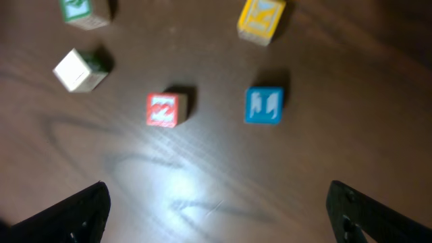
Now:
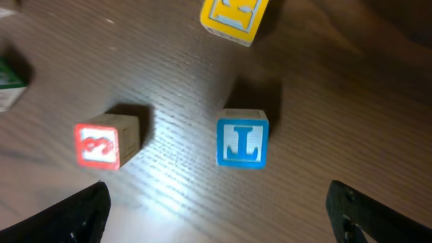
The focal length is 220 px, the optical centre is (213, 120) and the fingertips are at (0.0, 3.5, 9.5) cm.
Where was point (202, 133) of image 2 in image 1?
[233, 106]
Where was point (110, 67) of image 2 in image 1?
[169, 60]
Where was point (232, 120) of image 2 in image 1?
[257, 89]
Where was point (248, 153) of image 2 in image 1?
[267, 113]
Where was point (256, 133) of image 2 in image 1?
[274, 98]
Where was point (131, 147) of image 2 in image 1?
[181, 115]
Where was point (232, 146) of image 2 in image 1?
[256, 107]
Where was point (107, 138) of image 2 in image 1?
[169, 104]
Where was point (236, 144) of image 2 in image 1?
[259, 106]
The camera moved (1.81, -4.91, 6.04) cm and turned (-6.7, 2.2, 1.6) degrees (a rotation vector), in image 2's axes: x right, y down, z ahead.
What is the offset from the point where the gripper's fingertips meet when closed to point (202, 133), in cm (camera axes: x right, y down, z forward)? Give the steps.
In image 1: (233, 106)
Lens distortion: small
Without the rotation = (233, 106) rotated by (6.7, -2.2, -1.6) degrees = (224, 79)
Parallax in y = 79 - 133 = -54 px
Pixels from centre = 79 - 120 = -41 px
Depth = (focal length · move down - pixels from centre · move ahead) / parallax = (220 · (-4.91) - (-41) · 6.04) / (-54) = (-1080.2 - (-247.64)) / (-54) = -832.56 / (-54) = 15.4 cm
Right of the camera = (x - centre x) · depth / focal length = (202 - 213) · 15.4 / 220 = -0.8 cm
Down from the camera = (y - centre y) · depth / focal length = (133 - 120) · 15.4 / 220 = 0.9 cm
From the fingertips = (right, down, depth) - fingertips = (-0.8, 0.9, 15.4) - (0.0, 3.5, 9.5) = (-0.8, -2.6, 5.9) cm
If I closed now, would that point be between the fingertips? no
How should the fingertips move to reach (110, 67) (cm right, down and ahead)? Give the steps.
In image 1: (169, 60)
Lens distortion: small
Without the rotation = (169, 60) rotated by (6.7, -2.2, -1.6) degrees = (156, 32)
Parallax in x = 156 - 110 = 46 px
Pixels from centre = 156 - 213 = -57 px
Depth = (focal length · move right - pixels from centre · move ahead) / parallax = (220 · 1.81 - (-57) · 6.04) / 46 = (398.2 - (-344.28)) / 46 = 742.48 / 46 = 16.1 cm
Right of the camera ≈ -7.7 cm
Down from the camera ≈ -3.9 cm
From the fingertips = (right, down, depth) - fingertips = (-7.7, -3.9, 16.1) - (0.0, 3.5, 9.5) = (-7.7, -7.4, 6.6) cm
If I closed now, would that point be between the fingertips? no
